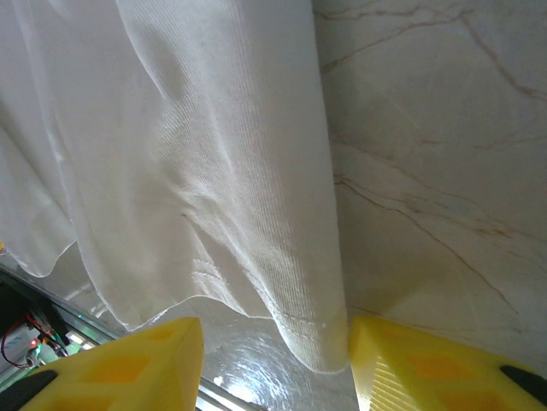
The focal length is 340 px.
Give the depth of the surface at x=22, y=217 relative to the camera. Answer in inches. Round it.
8in

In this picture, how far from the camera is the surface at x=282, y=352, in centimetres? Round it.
13cm

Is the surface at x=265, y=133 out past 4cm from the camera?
yes

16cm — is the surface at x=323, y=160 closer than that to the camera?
yes

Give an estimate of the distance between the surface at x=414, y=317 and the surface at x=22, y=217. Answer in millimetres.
215mm

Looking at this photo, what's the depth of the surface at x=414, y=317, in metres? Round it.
0.08m

